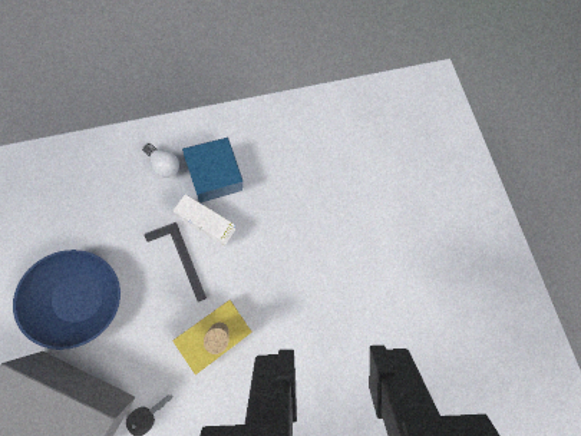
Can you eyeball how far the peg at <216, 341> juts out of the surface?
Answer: 0.06 m
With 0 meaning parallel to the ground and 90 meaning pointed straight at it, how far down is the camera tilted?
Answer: 75 degrees
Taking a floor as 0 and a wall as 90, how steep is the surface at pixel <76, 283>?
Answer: 1 degree
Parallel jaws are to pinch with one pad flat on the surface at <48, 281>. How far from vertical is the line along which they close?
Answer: 38 degrees
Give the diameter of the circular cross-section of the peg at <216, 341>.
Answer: 0.02 m
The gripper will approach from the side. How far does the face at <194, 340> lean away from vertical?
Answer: 90 degrees
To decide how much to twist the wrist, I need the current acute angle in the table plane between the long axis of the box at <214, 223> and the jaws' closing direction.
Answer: 33 degrees
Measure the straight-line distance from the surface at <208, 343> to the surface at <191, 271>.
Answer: 0.10 m
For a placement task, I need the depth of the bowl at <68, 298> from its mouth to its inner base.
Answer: 0.02 m
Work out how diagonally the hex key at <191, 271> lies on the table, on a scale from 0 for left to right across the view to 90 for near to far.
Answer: 66 degrees
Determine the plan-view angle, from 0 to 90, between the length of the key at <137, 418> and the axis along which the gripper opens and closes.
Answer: 35 degrees
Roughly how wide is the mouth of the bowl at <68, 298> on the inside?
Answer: 0.08 m
